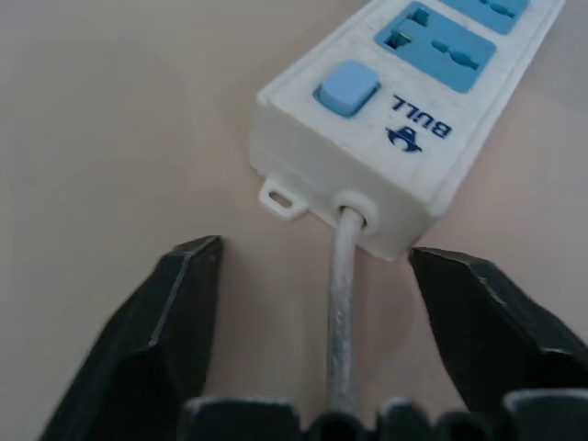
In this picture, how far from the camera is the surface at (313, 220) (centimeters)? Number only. 12.8
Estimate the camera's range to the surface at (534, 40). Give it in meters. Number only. 0.137
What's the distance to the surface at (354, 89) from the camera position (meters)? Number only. 0.099
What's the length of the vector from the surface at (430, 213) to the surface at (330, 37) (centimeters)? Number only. 6.6
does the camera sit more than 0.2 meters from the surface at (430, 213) nope
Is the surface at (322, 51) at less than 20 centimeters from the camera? yep
